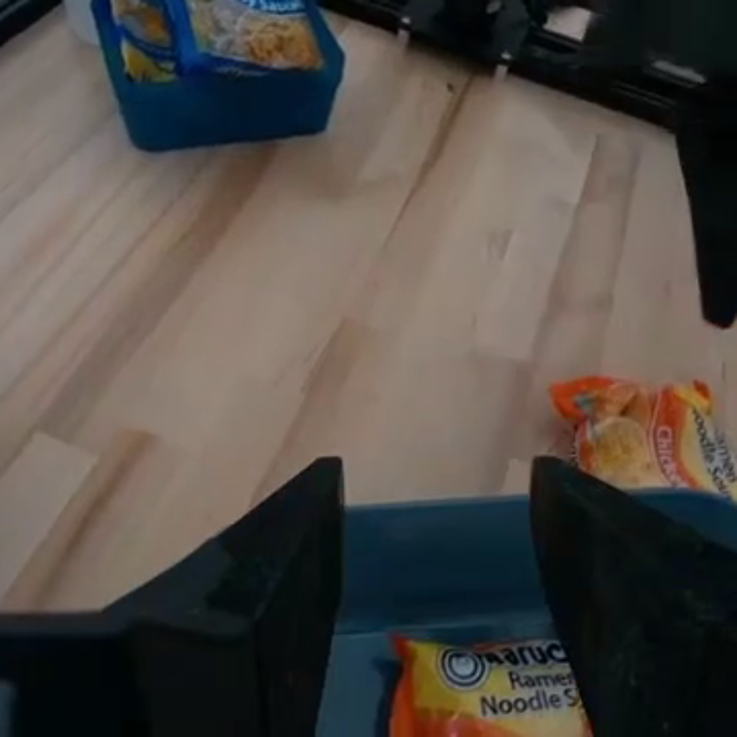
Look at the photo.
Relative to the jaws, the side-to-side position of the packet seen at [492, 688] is 0.04 m to the right.
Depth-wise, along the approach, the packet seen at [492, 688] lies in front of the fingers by 0.15 m.
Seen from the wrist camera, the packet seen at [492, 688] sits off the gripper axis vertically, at 0.19 m down.
